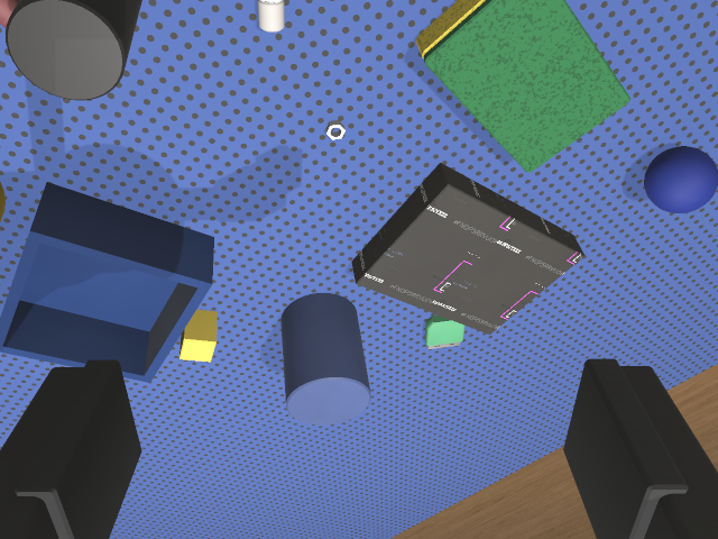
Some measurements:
[INFO] the box seen at (465, 253) → the tray seen at (100, 294) length: 252 millimetres
[INFO] the nut seen at (337, 134) compared to the tray seen at (100, 294), nearer: the nut
[INFO] the sponge seen at (523, 73) depth: 323 millimetres
[INFO] the cylinder seen at (72, 44) camera range: 236 millimetres
[INFO] the box seen at (465, 253) z-depth: 419 millimetres
[INFO] spatial distance the block seen at (200, 337) to the cylinder seen at (72, 44): 244 millimetres
[INFO] the block seen at (200, 337) z distance from camera: 440 millimetres
